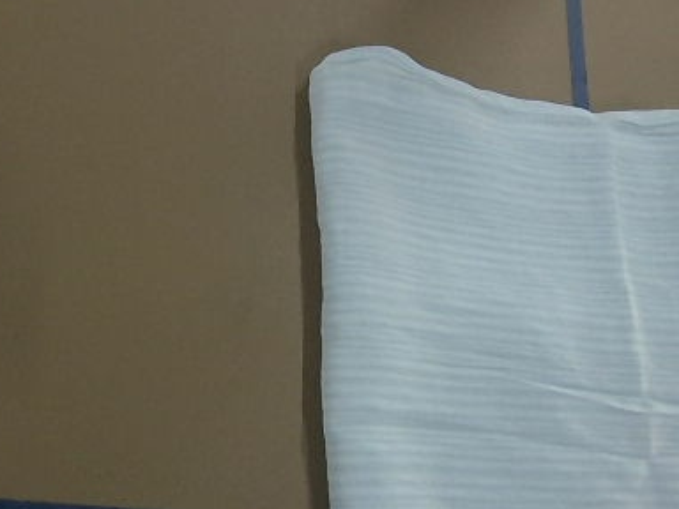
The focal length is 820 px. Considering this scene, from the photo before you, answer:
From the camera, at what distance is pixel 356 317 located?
1.136 ft

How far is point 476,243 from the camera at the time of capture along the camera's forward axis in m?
0.384

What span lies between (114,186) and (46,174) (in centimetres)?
2.7

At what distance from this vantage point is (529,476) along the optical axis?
0.357m

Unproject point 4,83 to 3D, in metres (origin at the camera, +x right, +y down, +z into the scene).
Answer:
(-0.136, -0.070, 0.324)

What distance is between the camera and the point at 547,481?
0.359 metres

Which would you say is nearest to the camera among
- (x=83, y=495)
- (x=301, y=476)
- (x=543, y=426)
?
(x=83, y=495)

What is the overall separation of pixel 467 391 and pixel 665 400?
0.343 feet

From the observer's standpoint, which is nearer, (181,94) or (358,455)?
(358,455)

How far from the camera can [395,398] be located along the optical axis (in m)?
0.341

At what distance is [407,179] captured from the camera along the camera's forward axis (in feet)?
1.241

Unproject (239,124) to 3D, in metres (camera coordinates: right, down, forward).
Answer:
(-0.044, -0.057, 0.360)

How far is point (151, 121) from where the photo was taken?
0.344 m

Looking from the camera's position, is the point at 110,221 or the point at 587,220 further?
the point at 587,220

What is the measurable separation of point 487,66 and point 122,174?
19.6 centimetres

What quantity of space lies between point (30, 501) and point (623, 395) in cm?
26.2

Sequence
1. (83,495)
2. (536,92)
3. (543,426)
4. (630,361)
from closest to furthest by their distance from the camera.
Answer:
(83,495) < (543,426) < (630,361) < (536,92)

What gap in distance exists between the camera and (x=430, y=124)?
391 millimetres

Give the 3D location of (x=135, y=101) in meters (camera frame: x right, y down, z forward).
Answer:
(-0.087, -0.065, 0.344)

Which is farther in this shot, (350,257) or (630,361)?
(630,361)

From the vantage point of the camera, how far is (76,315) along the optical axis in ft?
1.009

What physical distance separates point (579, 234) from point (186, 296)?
19.5 cm

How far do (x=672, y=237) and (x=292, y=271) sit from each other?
202 millimetres
